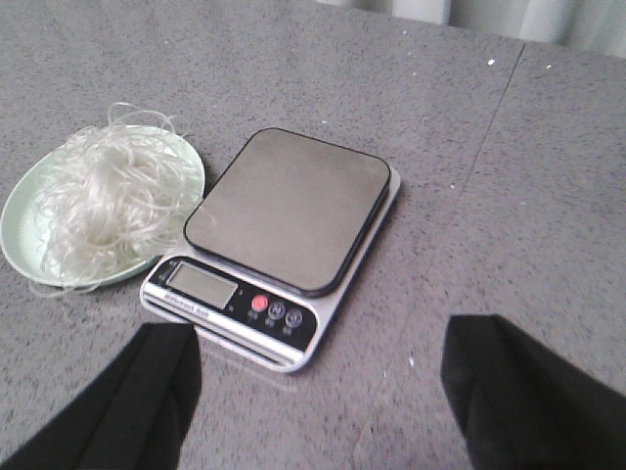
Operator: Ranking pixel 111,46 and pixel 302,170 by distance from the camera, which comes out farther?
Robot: Pixel 111,46, I'd say.
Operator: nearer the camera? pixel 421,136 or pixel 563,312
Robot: Should be pixel 563,312.
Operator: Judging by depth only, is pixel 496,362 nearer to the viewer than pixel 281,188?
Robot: yes
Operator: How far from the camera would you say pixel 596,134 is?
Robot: Approximately 462 millimetres.
